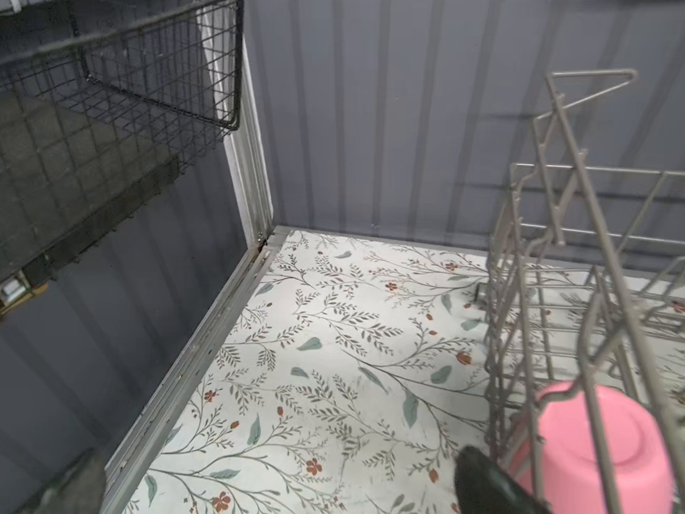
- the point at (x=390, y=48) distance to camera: 0.455 m
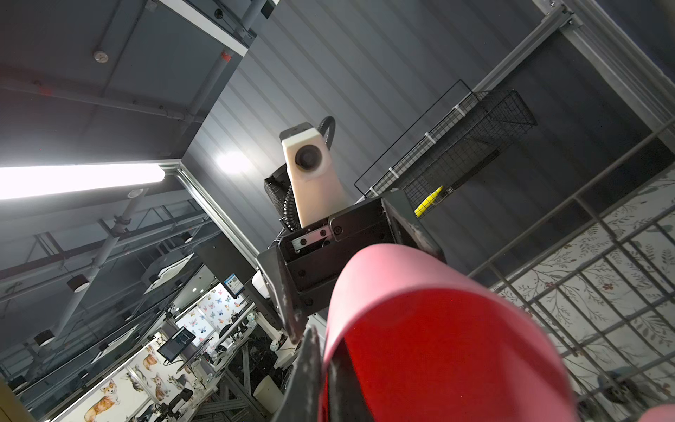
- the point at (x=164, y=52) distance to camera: 2.353 m
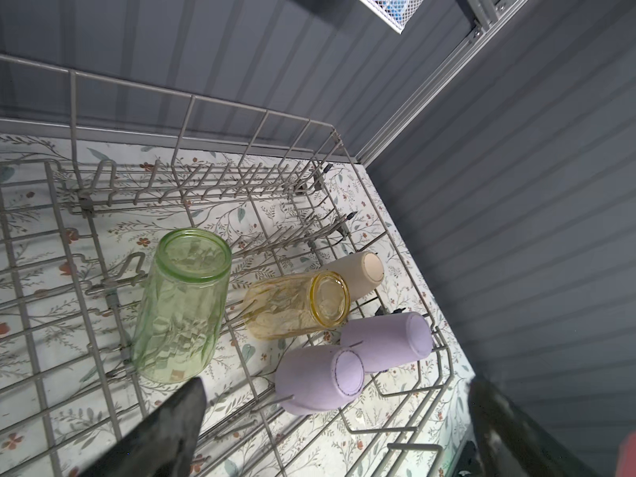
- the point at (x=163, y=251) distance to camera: 0.233 m
